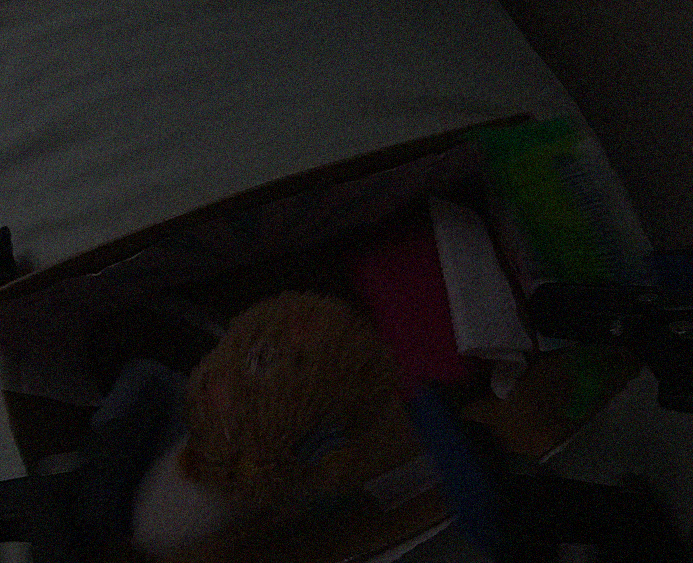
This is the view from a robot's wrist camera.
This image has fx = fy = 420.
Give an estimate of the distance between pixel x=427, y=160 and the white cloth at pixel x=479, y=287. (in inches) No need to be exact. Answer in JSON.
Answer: {"result_in": 3}
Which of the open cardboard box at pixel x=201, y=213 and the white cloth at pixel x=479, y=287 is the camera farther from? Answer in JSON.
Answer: {"result": "white cloth"}
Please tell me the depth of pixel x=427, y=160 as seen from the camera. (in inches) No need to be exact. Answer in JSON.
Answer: {"result_in": 8}
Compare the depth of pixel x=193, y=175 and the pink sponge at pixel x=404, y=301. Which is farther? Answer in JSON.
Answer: {"result": "pixel x=193, y=175"}
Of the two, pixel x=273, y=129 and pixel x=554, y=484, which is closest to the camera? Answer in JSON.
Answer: {"result": "pixel x=554, y=484"}
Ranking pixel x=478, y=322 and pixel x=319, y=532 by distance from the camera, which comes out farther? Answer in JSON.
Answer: {"result": "pixel x=478, y=322"}
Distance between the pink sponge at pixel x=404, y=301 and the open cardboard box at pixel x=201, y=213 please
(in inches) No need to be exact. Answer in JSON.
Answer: {"result_in": 5}
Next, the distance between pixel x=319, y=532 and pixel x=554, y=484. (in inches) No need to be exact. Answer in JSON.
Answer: {"result_in": 6}
